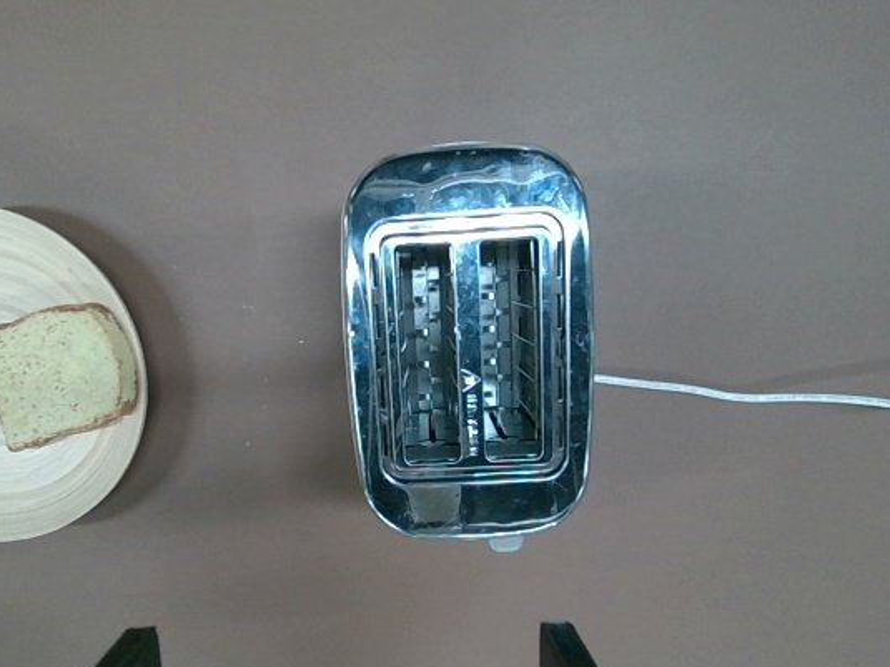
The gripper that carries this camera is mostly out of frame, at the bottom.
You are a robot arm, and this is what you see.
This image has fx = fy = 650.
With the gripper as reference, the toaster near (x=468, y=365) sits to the right.
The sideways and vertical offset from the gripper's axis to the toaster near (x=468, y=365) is 6 centimeters to the right and 5 centimeters up.
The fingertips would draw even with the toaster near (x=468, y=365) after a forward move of 25 centimeters.
